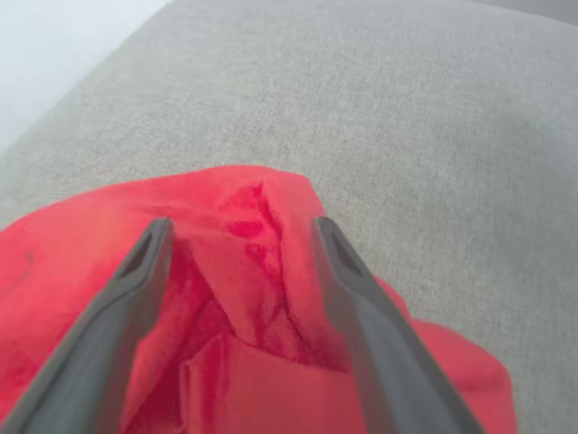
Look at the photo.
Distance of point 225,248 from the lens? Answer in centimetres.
12.1
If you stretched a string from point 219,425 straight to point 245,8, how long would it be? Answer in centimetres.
39.6
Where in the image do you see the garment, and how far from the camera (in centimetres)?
14,292, 12.1 cm
